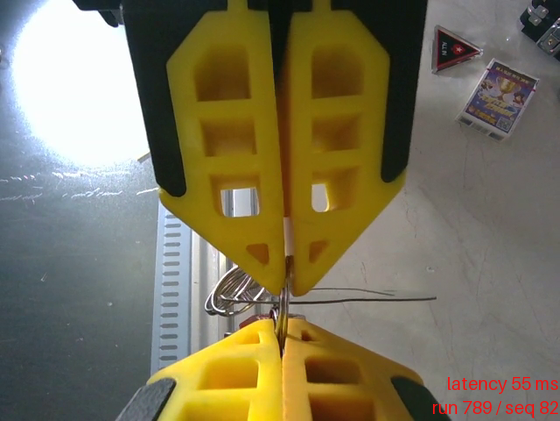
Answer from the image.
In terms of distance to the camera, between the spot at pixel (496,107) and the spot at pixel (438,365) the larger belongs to the spot at pixel (496,107).
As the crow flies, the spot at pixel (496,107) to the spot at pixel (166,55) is forty-four centimetres.
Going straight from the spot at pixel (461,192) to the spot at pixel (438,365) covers nineteen centimetres.
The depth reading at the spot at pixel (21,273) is thirty-nine centimetres.
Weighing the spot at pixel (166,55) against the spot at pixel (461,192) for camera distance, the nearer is the spot at pixel (166,55).
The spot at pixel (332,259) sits eight centimetres from the camera.
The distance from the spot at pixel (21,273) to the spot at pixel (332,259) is forty-four centimetres.
